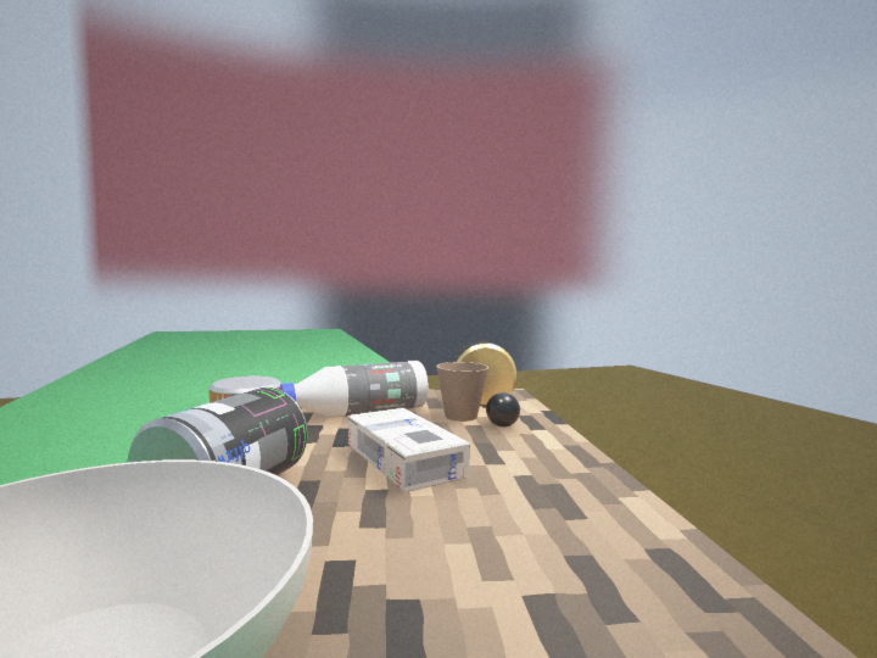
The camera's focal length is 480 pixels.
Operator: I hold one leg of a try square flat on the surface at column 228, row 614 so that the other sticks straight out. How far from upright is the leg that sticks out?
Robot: 33°.
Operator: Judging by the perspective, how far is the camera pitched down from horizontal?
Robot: 6°.
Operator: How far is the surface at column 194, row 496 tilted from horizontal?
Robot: 67°.
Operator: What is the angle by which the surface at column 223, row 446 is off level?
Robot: 60°.
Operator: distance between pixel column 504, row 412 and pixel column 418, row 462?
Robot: 17.8 cm.
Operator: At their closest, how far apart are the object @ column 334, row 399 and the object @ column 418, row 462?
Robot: 7.1 cm.
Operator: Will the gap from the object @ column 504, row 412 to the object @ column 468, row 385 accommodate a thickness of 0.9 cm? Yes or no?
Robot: Yes.
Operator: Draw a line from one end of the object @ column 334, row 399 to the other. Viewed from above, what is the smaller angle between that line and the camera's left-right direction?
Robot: 28°.
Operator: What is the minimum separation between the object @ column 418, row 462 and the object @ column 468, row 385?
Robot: 7.5 cm.
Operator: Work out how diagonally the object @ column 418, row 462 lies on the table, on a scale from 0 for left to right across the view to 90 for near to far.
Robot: 59°.
